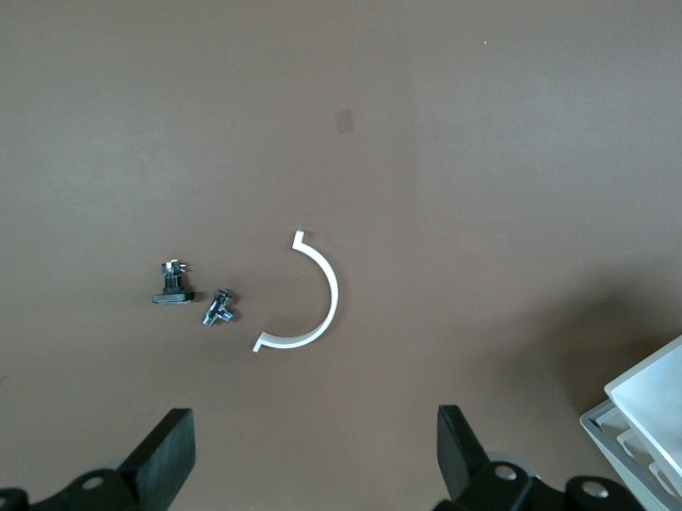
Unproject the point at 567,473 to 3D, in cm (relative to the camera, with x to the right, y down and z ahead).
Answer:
(35.0, 33.5, 64.3)

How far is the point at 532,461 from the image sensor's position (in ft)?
2.110

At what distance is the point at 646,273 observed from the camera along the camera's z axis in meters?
0.584

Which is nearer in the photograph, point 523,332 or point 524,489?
point 524,489

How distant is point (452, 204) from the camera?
58.5 cm

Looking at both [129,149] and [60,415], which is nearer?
[129,149]

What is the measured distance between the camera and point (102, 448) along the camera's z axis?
2.246 ft

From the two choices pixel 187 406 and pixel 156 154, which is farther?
pixel 187 406

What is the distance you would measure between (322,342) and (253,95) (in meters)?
0.373

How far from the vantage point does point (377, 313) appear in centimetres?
61.8

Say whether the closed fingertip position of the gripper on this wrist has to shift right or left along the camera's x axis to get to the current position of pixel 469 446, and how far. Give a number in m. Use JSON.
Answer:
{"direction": "right", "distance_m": 0.046}

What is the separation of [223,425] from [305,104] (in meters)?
0.512

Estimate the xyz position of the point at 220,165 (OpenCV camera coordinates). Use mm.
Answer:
(-179, -137, 595)

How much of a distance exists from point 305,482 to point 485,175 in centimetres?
55.9

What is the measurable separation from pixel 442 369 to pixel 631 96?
0.458 meters

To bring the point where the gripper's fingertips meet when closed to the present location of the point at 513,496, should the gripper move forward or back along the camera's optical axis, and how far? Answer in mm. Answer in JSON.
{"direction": "back", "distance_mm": 69}

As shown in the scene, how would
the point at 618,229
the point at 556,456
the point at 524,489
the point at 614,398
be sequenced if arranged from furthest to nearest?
the point at 556,456, the point at 618,229, the point at 614,398, the point at 524,489

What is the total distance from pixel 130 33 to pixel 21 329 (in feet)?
1.603

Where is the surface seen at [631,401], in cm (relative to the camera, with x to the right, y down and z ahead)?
(27.4, 13.5, 39.0)

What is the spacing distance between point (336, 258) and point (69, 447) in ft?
1.828

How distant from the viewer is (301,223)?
60.2 centimetres

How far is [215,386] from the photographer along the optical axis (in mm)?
654

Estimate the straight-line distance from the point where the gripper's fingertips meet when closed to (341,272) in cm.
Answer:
44.9

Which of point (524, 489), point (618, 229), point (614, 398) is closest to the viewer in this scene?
point (524, 489)

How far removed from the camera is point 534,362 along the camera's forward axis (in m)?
0.617

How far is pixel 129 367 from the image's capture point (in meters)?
0.657

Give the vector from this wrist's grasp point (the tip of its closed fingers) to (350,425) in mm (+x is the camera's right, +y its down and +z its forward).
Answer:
(19, 199, 487)
